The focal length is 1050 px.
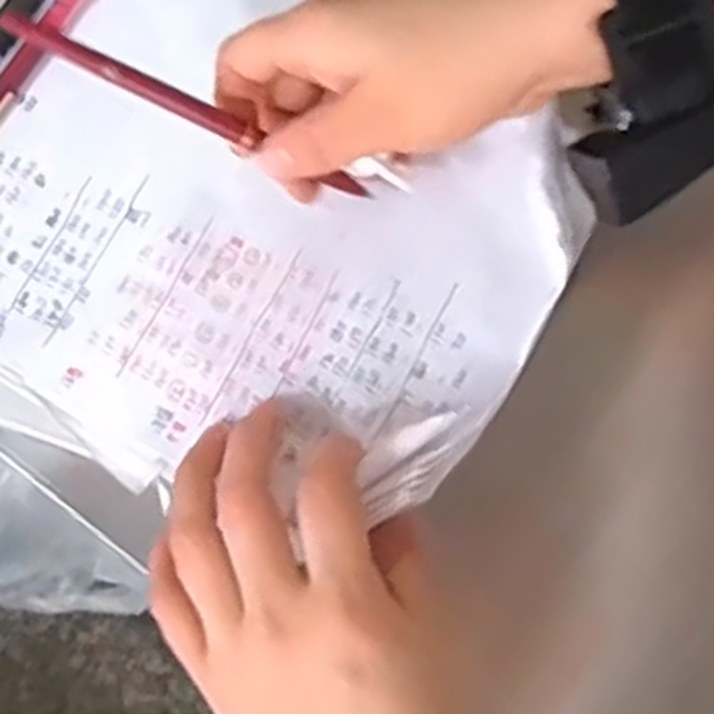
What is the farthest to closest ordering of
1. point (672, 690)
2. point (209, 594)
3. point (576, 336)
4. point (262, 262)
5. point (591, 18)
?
point (576, 336) → point (672, 690) → point (262, 262) → point (209, 594) → point (591, 18)

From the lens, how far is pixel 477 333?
386 millimetres

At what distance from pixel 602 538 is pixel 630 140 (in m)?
0.422

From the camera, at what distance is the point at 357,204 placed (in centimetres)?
39.6

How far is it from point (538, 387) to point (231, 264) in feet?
1.279

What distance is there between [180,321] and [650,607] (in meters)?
0.420

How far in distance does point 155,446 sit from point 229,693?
89 mm

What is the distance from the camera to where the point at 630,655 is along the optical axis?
2.233 ft

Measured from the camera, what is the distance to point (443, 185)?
394mm

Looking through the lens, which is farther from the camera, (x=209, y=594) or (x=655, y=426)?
(x=655, y=426)

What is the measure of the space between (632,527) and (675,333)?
0.430 ft

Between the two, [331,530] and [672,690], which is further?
[672,690]

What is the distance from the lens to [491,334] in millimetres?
384

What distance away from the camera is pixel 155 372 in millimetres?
389

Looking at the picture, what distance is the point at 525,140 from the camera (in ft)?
1.261

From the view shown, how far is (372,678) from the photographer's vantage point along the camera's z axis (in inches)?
12.84

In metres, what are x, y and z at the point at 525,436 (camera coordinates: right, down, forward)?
(0.115, 0.052, 0.740)

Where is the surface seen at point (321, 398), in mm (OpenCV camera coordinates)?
(-13, 14, 387)

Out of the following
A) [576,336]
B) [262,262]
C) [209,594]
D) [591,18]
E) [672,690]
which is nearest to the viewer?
[591,18]

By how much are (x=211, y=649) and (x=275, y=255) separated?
0.458ft

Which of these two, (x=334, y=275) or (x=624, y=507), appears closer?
(x=334, y=275)

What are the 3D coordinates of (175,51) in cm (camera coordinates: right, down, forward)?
(-7.3, -12.2, 40.7)

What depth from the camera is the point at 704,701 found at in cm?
65.8
